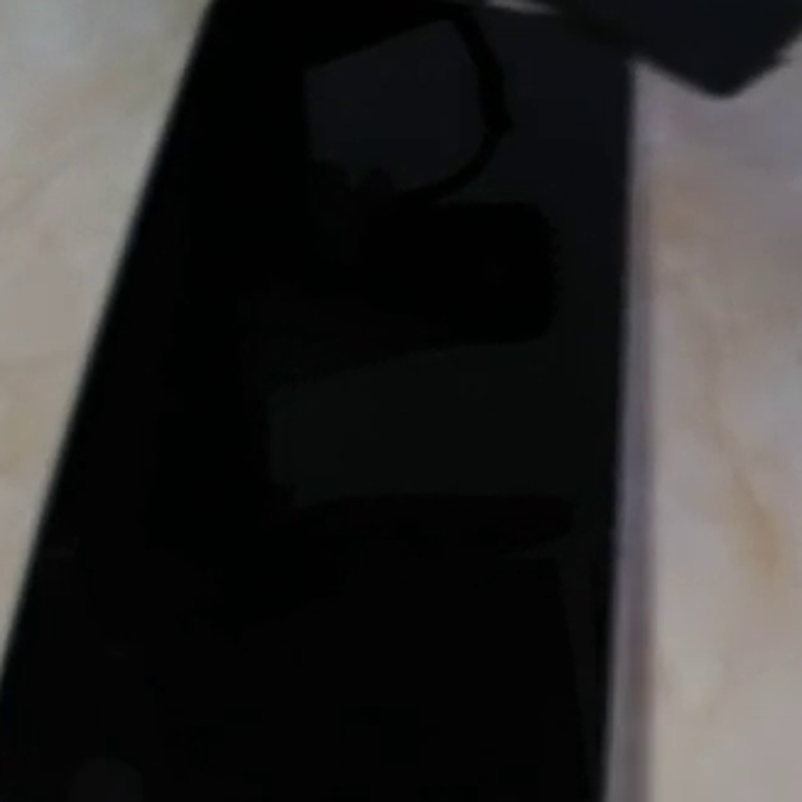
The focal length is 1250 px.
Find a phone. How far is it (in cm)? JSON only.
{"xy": [307, 673], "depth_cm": 14.2}
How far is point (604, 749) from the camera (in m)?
0.142
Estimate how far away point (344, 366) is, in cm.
16.4
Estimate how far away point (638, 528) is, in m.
0.164
